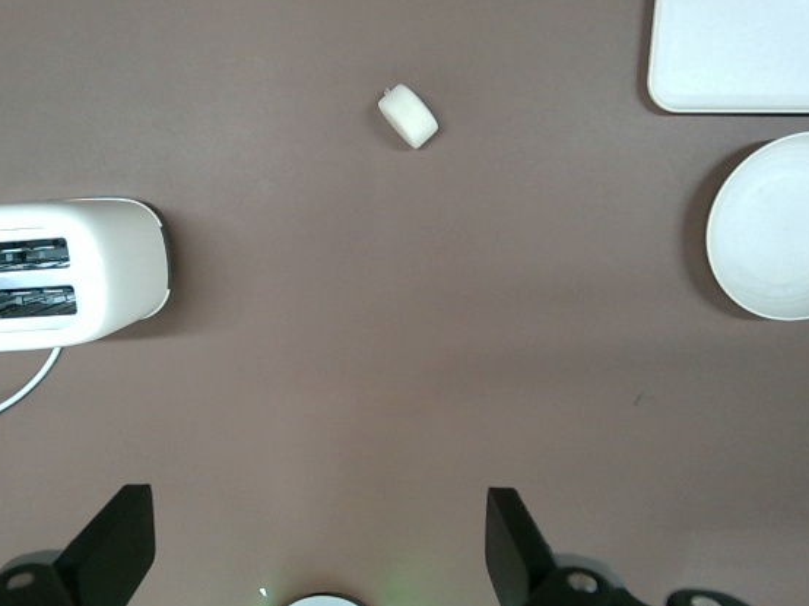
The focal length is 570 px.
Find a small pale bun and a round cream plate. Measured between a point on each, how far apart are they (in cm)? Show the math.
Small pale bun: at (406, 114), depth: about 57.0 cm
Round cream plate: at (767, 228), depth: about 61.6 cm
Gap in the image plane: about 41.5 cm
Depth gap = 61.6 - 57.0 = 4.6 cm
Straight-line distance = sqrt(gap in the image plane^2 + depth gap^2) = sqrt(41.5^2 + 4.6^2) = 41.8 cm
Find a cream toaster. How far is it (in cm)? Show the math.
Location: (22, 275)
Edge pixels: (26, 203), (26, 349)
Apparent span = 349 - 203 = 146 px
True span: about 13.2 cm
Depth = focal length * true span / apparent span = 570 * 13.2 / 146 = 51.5 cm
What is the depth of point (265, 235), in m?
0.636
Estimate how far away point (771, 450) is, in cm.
66.8
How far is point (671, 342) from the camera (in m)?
0.647
